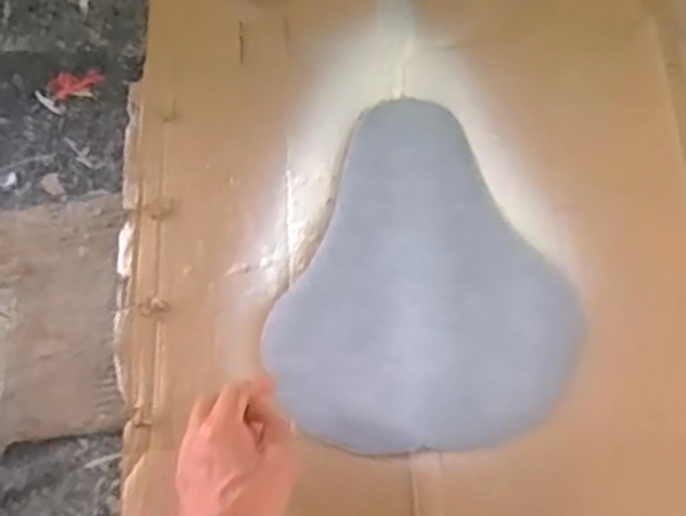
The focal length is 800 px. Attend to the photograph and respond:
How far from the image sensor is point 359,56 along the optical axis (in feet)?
2.507

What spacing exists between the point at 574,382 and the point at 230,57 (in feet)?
1.448

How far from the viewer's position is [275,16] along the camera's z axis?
785 millimetres

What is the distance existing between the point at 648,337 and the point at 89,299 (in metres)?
0.474

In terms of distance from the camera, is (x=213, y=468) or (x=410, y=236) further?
(x=410, y=236)

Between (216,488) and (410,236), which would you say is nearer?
(216,488)

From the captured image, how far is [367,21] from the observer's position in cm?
77.1

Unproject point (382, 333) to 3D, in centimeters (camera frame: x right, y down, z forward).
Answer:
(3.3, 6.1, 66.3)

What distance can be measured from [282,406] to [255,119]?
27.7 centimetres

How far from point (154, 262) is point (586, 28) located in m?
0.458

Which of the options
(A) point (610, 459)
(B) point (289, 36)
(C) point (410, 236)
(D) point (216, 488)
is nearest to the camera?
(D) point (216, 488)

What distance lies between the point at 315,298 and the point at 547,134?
0.831 feet

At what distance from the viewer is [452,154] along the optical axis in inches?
28.09

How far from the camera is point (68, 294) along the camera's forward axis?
73.0cm

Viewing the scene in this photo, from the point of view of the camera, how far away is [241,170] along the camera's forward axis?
0.745 m

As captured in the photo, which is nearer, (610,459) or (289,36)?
(610,459)

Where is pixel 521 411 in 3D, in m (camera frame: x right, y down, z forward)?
(0.140, 0.120, 0.626)

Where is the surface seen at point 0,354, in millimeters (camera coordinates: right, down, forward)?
(-297, 83, 726)

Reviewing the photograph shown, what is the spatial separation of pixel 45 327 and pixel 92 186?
13.8 centimetres

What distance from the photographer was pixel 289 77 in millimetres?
767

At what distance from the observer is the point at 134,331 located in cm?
70.8

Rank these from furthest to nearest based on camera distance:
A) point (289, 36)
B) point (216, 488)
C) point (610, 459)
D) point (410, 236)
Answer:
point (289, 36)
point (410, 236)
point (610, 459)
point (216, 488)

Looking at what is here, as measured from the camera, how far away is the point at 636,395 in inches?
23.62
